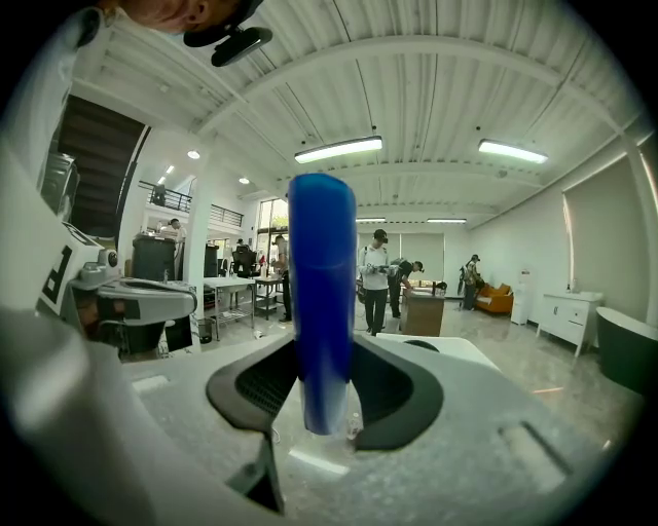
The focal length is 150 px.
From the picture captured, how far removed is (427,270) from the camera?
4.75 m

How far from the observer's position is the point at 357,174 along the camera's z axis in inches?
97.52

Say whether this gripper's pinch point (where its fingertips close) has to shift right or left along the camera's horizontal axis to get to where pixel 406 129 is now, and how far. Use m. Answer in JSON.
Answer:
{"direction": "right", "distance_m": 1.061}

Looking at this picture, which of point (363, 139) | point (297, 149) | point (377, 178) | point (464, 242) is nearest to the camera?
point (363, 139)

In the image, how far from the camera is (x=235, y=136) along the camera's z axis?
169.9 centimetres

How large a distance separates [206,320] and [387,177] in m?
3.86

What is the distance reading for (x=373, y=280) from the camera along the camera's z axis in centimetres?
205.0

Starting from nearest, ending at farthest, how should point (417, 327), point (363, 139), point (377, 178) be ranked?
point (363, 139), point (417, 327), point (377, 178)

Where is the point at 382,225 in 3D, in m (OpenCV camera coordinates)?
(2.049, -1.279, 5.257)

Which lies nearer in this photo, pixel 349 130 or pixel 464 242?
pixel 349 130

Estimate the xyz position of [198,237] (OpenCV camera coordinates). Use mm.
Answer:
(-1633, -304, 1669)

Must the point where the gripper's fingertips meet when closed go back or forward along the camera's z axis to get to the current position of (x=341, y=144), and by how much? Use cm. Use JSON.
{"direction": "forward", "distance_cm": 150.7}

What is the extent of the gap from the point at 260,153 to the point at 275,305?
2880 mm

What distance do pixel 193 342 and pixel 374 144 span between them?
299.4 cm

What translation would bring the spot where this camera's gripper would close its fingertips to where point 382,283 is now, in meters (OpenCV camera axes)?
(0.796, 0.245, 1.934)

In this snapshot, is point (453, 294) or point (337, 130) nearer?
point (337, 130)

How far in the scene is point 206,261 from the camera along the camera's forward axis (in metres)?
2.04

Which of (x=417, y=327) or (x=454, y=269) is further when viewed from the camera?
(x=454, y=269)

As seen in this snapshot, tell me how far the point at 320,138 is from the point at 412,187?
2225 millimetres

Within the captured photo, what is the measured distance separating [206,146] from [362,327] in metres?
3.79

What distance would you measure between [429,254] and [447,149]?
12.470 ft

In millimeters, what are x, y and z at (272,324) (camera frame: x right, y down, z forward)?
(-911, 1094, 2515)

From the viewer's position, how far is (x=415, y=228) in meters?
4.85

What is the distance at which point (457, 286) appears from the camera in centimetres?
430.8

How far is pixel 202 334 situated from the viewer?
1581 mm

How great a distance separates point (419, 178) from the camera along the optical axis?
2535 mm

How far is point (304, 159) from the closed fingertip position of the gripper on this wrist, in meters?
2.35
